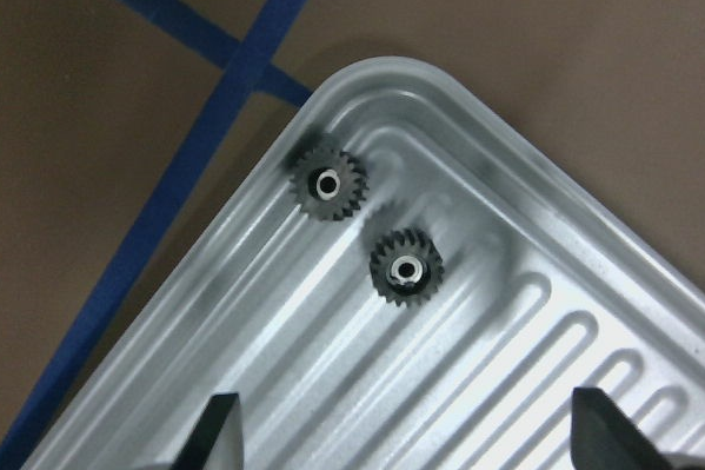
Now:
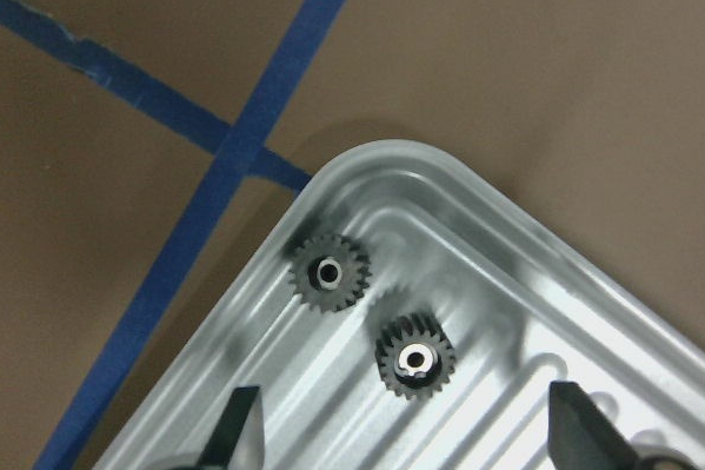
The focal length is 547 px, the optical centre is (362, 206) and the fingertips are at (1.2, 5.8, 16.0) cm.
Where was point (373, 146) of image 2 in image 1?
[374, 62]
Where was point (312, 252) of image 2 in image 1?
[312, 163]
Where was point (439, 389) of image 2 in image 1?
[428, 297]
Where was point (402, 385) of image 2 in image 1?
[392, 291]
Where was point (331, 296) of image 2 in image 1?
[329, 205]
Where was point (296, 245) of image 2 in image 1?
[297, 158]
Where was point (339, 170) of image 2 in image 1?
[340, 85]
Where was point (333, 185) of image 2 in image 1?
[334, 100]
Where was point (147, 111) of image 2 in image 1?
[161, 25]
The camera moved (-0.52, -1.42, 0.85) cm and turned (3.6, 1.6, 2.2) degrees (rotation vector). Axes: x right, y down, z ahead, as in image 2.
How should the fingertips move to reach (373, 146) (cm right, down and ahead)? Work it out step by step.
In image 1: (374, 62)
Lens distortion: small
Corrected for the turn = (374, 62) rotated by (-3.6, -1.6, -2.2) degrees = (354, 98)
Disparity in y = 98 - 146 = -48 px
Pixels from centre = 98 - 206 = -108 px
Depth = (focal length · move down - pixels from centre · move ahead) / disparity = (547 · (-1.42) - (-108) · 0.85) / (-48) = (-776.74 - (-91.8)) / (-48) = -684.94 / (-48) = 14.3 cm
Right of the camera = (x - centre x) · depth / focal length = (373 - 362) · 14.3 / 547 = 0.3 cm
Down from the camera = (y - centre y) · depth / focal length = (146 - 206) · 14.3 / 547 = -1.6 cm
From the fingertips = (right, down, depth) - fingertips = (0.3, -1.6, 14.3) - (1.2, 5.8, 16.0) = (-0.9, -7.4, -1.7) cm
Would the fingertips close on that exact spot? no
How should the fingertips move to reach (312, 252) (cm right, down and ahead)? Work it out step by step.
In image 1: (312, 163)
Lens distortion: small
Corrected for the turn = (312, 163) rotated by (-3.6, -1.6, -2.2) degrees = (296, 200)
Disparity in y = 200 - 252 = -52 px
Pixels from centre = 200 - 206 = -6 px
Depth = (focal length · move down - pixels from centre · move ahead) / disparity = (547 · (-1.42) - (-6) · 0.85) / (-52) = (-776.74 - (-5.1)) / (-52) = -771.64 / (-52) = 14.8 cm
Right of the camera = (x - centre x) · depth / focal length = (312 - 362) · 14.8 / 547 = -1.4 cm
Down from the camera = (y - centre y) · depth / focal length = (252 - 206) · 14.8 / 547 = 1.2 cm
From the fingertips = (right, down, depth) - fingertips = (-1.4, 1.2, 14.8) - (1.2, 5.8, 16.0) = (-2.6, -4.6, -1.2) cm
Would the fingertips close on that exact spot? no
